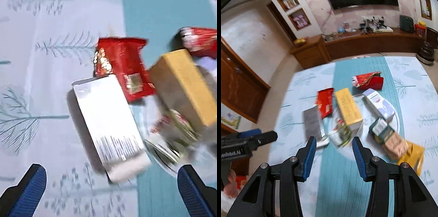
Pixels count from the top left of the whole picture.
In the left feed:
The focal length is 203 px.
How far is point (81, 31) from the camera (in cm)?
33.2
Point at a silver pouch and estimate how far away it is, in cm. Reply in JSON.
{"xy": [173, 137], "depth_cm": 30.6}
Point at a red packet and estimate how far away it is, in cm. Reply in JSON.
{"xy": [125, 65], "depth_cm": 31.2}
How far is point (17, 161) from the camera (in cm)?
25.8
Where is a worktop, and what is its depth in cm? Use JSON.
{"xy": [13, 42], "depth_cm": 30.2}
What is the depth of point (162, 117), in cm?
31.7
